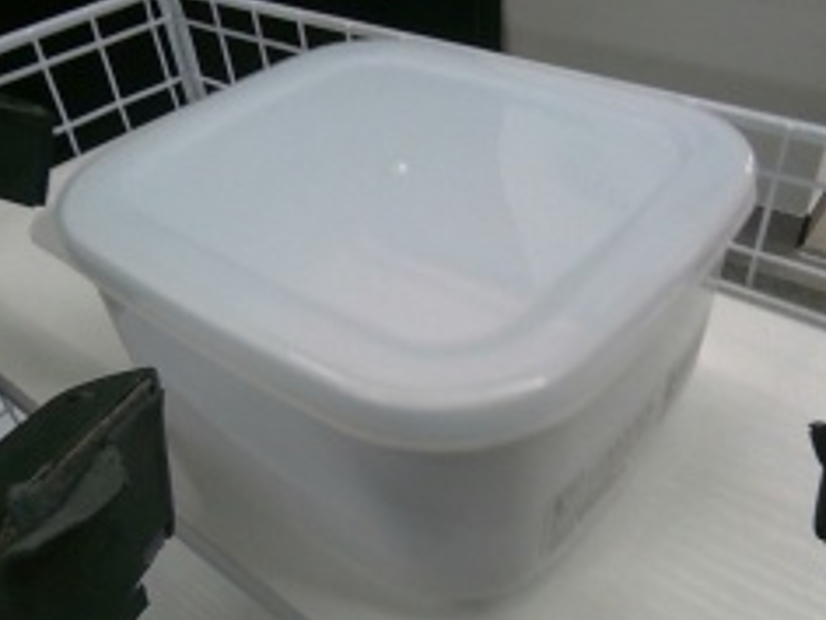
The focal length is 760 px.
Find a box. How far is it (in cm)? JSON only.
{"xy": [397, 246], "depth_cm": 14.6}
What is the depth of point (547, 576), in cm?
15.8
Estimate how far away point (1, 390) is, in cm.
22.0
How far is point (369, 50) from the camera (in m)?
0.213
